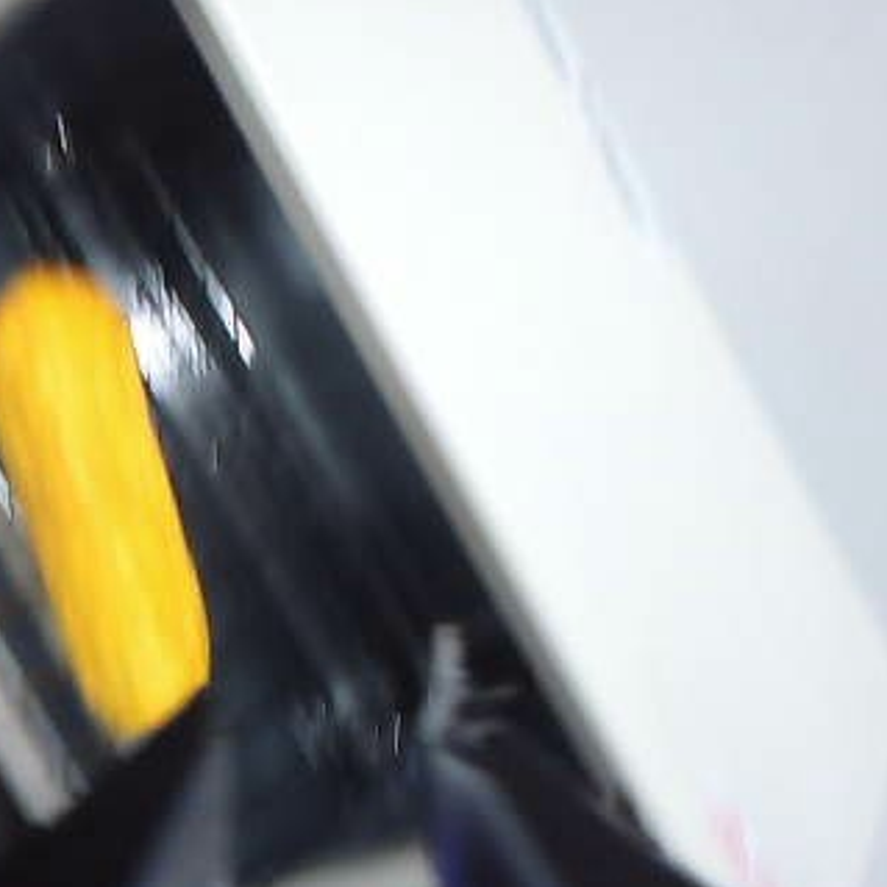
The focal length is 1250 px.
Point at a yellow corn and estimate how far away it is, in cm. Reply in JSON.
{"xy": [59, 382], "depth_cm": 32.2}
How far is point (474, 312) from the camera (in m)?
0.315
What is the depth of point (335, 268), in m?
0.284
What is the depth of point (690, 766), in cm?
31.4
